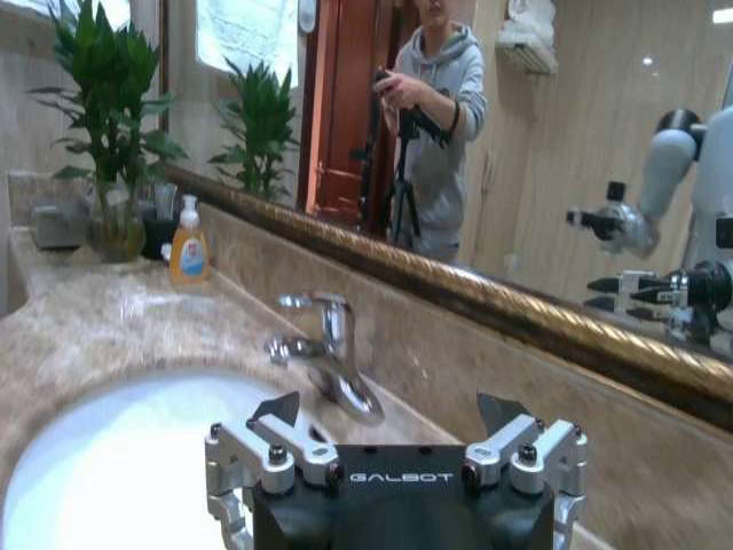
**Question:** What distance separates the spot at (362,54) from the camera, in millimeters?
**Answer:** 1999

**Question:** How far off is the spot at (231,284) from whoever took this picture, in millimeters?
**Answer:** 903

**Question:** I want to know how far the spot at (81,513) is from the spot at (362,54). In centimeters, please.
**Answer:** 197.5

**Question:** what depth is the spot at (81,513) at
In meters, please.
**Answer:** 0.376

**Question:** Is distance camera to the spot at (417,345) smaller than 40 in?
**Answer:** Yes.

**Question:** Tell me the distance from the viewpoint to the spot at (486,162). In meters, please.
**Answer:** 1.984

